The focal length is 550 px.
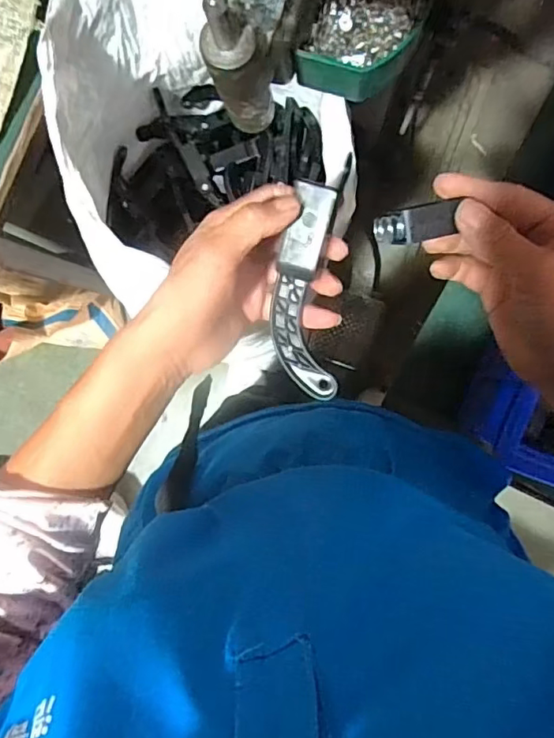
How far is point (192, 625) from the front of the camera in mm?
207

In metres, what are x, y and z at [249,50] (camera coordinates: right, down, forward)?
(-0.017, -0.202, 0.347)

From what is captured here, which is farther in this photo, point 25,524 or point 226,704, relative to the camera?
point 25,524

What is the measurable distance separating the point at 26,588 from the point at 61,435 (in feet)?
0.277

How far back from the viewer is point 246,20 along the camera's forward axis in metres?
0.337

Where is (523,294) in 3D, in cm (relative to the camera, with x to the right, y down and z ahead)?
(13.3, -4.0, 29.6)

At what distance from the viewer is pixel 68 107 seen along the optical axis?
54.0 centimetres

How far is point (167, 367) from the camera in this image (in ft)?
1.051

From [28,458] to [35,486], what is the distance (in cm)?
1.6

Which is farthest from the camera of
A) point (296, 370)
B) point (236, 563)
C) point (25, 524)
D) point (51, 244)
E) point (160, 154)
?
point (51, 244)

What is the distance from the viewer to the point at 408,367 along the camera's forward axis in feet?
1.775

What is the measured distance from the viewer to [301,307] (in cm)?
35.2

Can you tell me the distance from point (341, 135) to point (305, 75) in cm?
11.0

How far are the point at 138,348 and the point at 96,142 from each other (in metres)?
0.452

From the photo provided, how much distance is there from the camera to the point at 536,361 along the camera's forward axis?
1.018 feet

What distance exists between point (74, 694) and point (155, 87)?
0.679m

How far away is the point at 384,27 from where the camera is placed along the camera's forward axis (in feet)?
1.409

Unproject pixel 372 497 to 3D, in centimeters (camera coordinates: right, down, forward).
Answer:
(5.3, 7.0, 30.1)

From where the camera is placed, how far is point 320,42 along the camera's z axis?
0.434 m

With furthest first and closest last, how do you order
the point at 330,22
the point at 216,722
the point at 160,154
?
the point at 160,154 > the point at 330,22 > the point at 216,722

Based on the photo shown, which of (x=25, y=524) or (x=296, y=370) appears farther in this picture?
(x=296, y=370)

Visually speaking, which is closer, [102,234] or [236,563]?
[236,563]

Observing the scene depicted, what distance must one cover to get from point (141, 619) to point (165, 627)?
1.1cm
